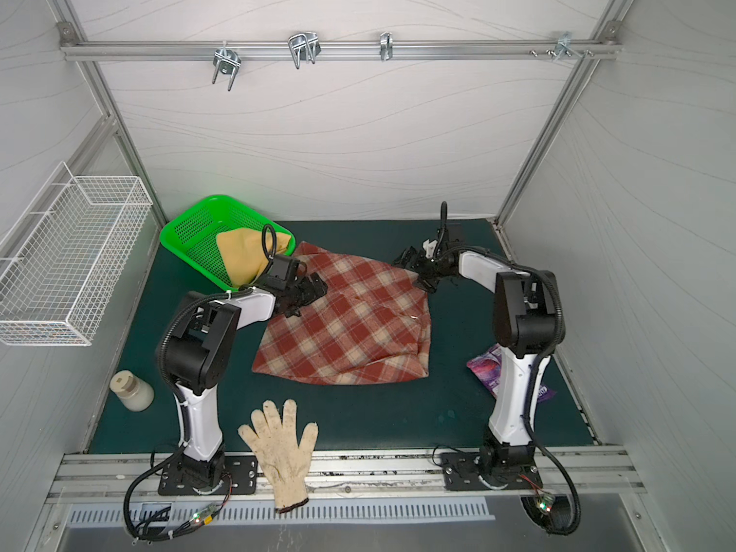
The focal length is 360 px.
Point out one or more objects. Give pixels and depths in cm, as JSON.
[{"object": "white knit work glove", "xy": [284, 457], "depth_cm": 76.8}, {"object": "white wire basket", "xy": [50, 278], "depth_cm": 69.6}]
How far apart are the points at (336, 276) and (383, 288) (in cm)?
14.5
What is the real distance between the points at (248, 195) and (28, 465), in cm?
85.2
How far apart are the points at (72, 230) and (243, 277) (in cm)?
41.7
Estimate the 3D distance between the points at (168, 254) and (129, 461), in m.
0.52
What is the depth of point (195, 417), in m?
0.57
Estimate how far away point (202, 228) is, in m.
1.20
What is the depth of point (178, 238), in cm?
113.4
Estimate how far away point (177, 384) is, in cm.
54.5
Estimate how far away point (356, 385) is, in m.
0.86
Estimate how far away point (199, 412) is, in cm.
56.4
